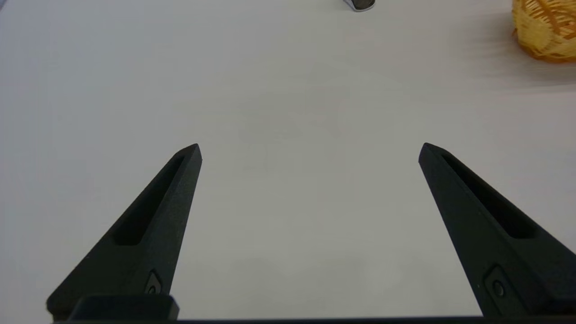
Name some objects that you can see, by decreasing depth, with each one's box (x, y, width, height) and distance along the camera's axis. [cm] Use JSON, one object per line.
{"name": "yellow wicker basket", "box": [513, 0, 63, 63], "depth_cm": 24.2}
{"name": "black and silver object", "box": [47, 144, 529, 180], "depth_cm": 6.9}

